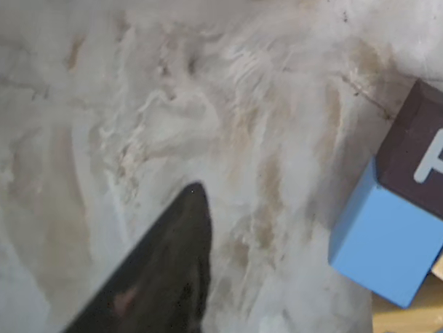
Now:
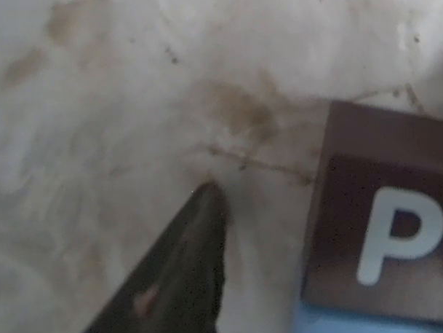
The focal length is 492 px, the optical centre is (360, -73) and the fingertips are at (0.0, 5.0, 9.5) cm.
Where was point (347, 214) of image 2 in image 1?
[418, 135]
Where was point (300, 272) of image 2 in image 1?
[370, 168]
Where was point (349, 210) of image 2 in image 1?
[419, 134]
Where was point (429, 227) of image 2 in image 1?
out of view
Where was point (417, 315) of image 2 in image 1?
[437, 209]
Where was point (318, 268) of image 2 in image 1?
[391, 160]
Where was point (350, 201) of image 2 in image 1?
[422, 129]
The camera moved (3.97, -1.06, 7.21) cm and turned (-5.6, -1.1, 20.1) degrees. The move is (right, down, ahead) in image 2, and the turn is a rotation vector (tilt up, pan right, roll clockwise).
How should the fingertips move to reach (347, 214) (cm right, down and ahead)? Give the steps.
Same point in image 1: (418, 135)
Lens distortion: small
Without the rotation = (418, 135) rotated by (5.6, 1.1, -20.1) degrees = (483, 49)
Disparity in y = 49 − 214 = -165 px
Pixels from centre = 49 − (-73) = 122 px
Depth = (focal length × move down − pixels from centre × move ahead) / disparity = (492 × (-1.06) − 122 × 7.21) / (-165) = (-521.52 − 879.62) / (-165) = -1401.14 / (-165) = 8.5 cm
Right of the camera ≈ -0.2 cm
Down from the camera ≈ 4.6 cm
Offset = (right, down, depth) − fingertips = (-0.2, 4.6, 8.5) − (0.0, 5.0, 9.5) = (-0.2, -0.4, -1.0) cm
Would closing now pinch that exact spot? yes
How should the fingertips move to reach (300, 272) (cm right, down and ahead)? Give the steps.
Same point in image 1: (370, 168)
Lens distortion: small
Without the rotation = (370, 168) rotated by (5.6, 1.1, -20.1) degrees = (450, 94)
Disparity in y = 94 − 272 = -178 px
Pixels from centre = 94 − (-73) = 167 px
Depth = (focal length × move down − pixels from centre × move ahead) / disparity = (492 × (-1.06) − 167 × 7.21) / (-178) = (-521.52 − 1204.07) / (-178) = -1725.59 / (-178) = 9.7 cm
Right of the camera ≈ -1.2 cm
Down from the camera ≈ 6.3 cm
Offset = (right, down, depth) − fingertips = (-1.2, 6.3, 9.7) − (0.0, 5.0, 9.5) = (-1.2, 1.3, 0.2) cm
Would closing now pinch that exact spot? maybe
